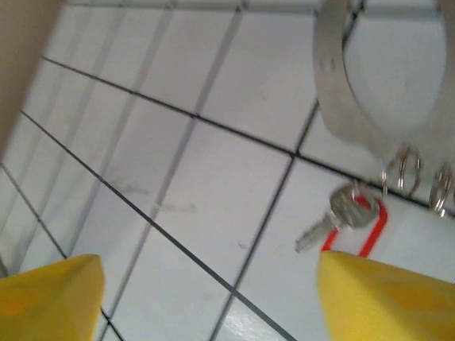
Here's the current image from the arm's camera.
How far left/right must the TCP travel to sit in line with the small silver key seen at (336,215)? Report lengths in metres.
0.075 metres right
